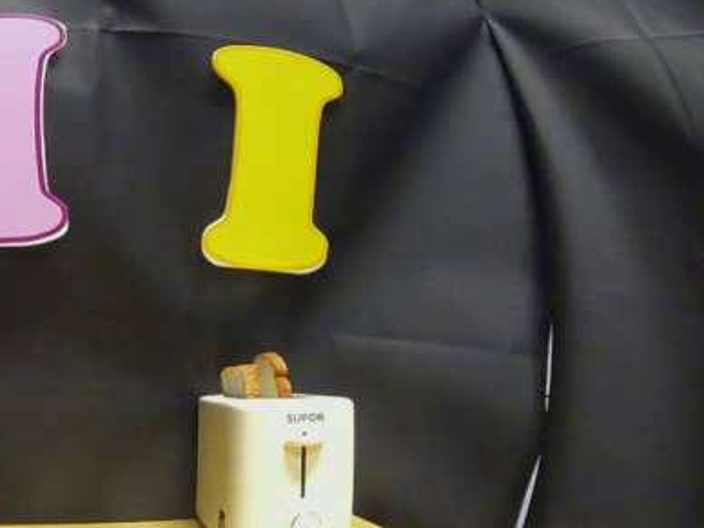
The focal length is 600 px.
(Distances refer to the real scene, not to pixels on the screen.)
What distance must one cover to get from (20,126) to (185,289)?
28.5cm

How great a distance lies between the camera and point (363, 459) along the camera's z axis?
69.4 centimetres

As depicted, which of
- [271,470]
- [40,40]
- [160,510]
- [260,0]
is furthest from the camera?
[260,0]

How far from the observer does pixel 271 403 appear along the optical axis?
0.52m

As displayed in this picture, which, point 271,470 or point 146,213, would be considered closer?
point 271,470

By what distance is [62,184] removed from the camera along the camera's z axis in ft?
1.91

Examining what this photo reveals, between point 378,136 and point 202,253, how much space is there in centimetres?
29.3

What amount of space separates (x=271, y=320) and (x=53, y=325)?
26.5 centimetres

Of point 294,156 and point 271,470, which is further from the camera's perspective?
point 294,156

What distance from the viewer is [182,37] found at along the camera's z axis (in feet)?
2.16

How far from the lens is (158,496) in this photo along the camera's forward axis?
25.00 inches

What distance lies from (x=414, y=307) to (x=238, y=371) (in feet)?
0.79

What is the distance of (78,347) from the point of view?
589 mm

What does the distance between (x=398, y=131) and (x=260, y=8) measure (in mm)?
244

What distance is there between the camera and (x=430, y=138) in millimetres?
767

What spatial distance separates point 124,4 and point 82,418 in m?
0.59

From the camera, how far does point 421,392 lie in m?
0.70

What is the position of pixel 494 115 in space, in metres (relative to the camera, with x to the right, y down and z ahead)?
(0.223, -0.235, 0.790)

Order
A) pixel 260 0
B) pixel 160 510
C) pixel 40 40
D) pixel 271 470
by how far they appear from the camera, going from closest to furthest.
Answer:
pixel 271 470
pixel 40 40
pixel 160 510
pixel 260 0

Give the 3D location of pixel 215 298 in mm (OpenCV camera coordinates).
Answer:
(-163, 47, 676)

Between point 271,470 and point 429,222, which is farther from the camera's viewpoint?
point 429,222

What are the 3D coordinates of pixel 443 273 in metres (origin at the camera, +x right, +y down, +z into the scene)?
(0.116, 0.007, 0.731)

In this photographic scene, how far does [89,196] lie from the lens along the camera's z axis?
59.8 cm
